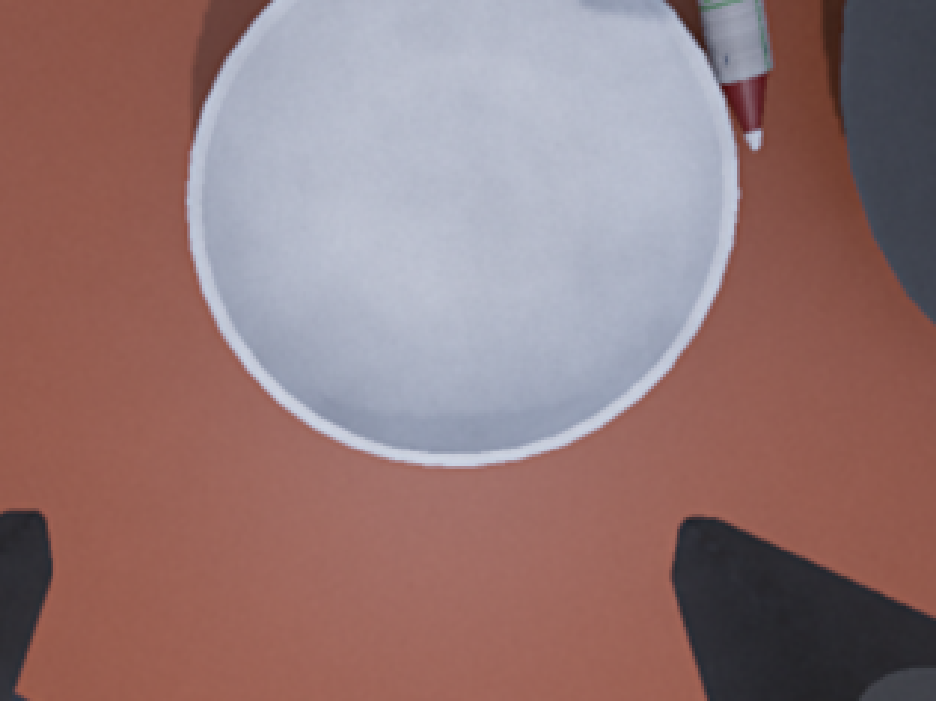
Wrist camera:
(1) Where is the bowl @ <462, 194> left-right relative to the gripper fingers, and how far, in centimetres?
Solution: right: 2.4 cm
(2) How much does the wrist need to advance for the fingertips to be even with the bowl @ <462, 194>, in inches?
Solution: 5.2 in
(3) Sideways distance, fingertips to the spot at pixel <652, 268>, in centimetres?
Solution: right: 6.9 cm
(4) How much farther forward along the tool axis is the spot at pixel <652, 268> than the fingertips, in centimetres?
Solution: 11.6 cm
